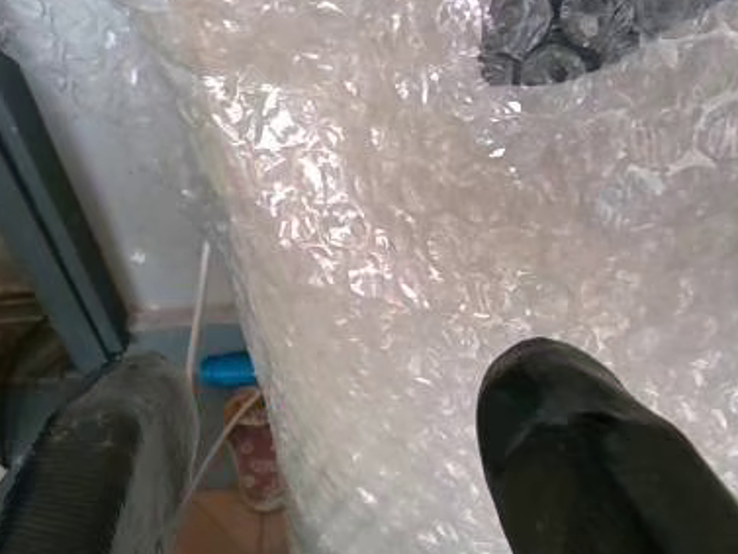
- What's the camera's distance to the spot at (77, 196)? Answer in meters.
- Roughly 0.862 m.
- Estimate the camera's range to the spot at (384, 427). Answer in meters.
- Roughly 0.202 m.
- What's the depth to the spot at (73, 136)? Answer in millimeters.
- Roughly 819 mm.
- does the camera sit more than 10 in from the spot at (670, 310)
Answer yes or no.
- No.
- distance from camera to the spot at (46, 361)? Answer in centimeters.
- Roughly 97.0 cm.
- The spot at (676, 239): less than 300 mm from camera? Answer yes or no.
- Yes.
